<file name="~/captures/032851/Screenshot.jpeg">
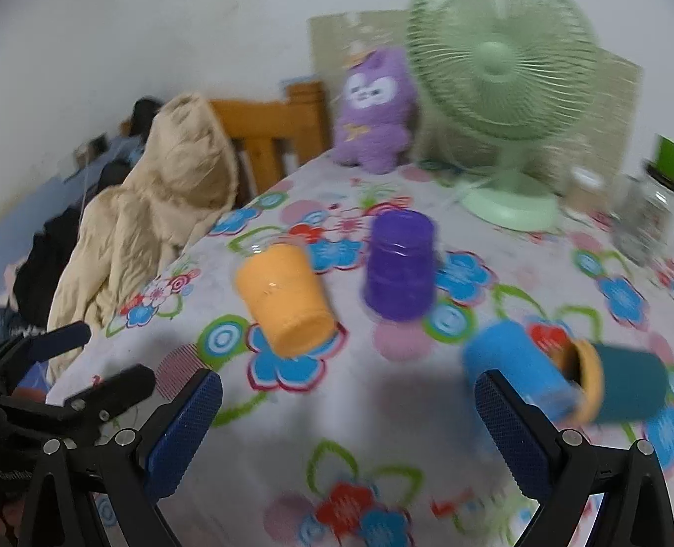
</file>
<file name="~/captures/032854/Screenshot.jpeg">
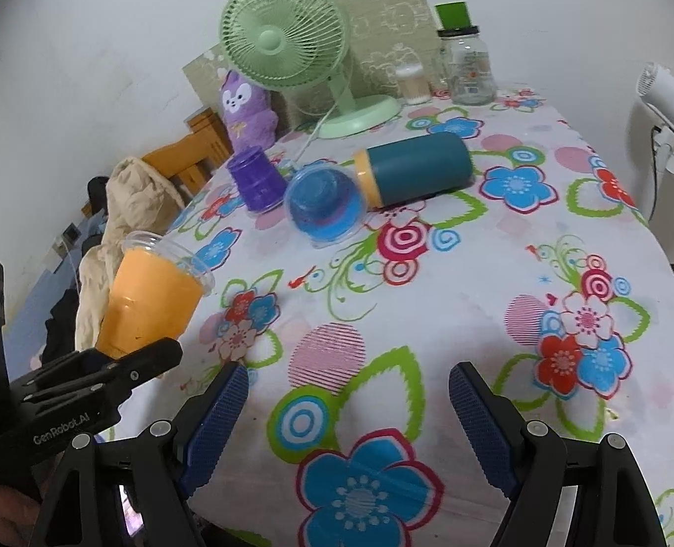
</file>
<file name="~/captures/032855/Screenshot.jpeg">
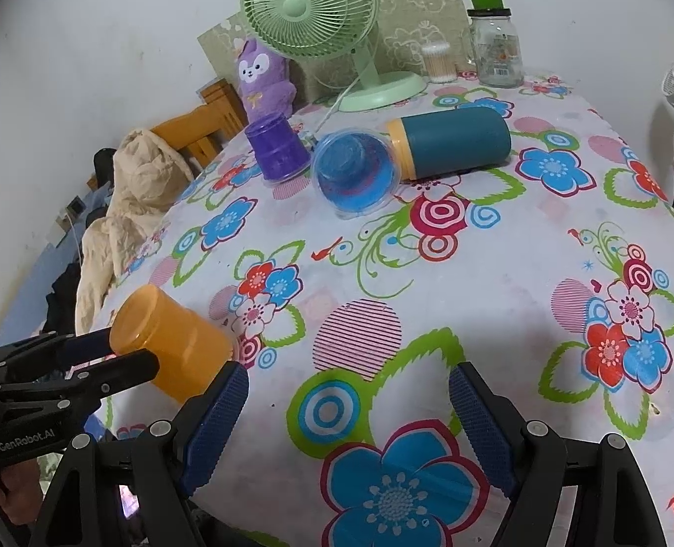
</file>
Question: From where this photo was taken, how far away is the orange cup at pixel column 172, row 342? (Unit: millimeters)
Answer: 157 mm

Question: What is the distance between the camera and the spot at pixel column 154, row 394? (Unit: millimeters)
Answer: 220 mm

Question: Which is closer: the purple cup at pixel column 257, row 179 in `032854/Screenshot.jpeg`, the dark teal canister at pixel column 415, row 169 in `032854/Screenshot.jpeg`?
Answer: the dark teal canister

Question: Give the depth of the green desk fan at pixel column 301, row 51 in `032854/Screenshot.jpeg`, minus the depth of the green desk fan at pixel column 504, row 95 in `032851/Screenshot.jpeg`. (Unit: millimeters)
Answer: 133 mm

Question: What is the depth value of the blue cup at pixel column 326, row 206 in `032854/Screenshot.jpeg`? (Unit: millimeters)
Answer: 318 mm

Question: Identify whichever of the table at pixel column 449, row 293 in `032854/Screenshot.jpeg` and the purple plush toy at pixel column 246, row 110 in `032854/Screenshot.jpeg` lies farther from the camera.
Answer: the purple plush toy

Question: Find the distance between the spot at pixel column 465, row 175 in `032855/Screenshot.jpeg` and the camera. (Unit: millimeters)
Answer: 255 mm

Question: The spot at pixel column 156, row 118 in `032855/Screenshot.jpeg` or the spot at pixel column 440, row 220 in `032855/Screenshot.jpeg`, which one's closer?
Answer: the spot at pixel column 440, row 220 in `032855/Screenshot.jpeg`

